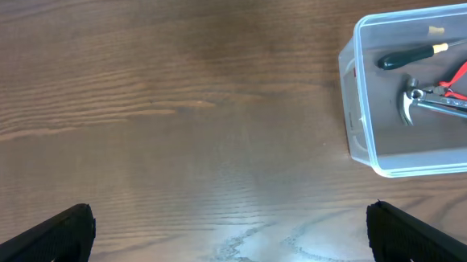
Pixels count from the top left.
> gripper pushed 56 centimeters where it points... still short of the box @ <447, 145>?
Nope
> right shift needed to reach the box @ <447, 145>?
Yep
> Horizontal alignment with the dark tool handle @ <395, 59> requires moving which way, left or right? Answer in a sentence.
The dark tool handle @ <395, 59> is positioned to the gripper's right.
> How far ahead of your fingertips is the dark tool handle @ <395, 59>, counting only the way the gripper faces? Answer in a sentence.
The forward distance from the fingertips along the tool axis to the dark tool handle @ <395, 59> is 0.304 meters.
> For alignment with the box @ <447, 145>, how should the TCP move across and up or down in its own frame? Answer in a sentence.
The in-plane displacement from the gripper axis to the box @ <447, 145> amounts to 0.303 meters right and 0.125 meters down.
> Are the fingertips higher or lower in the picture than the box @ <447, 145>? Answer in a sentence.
In the picture, the fingertips appear lower than the box @ <447, 145>.
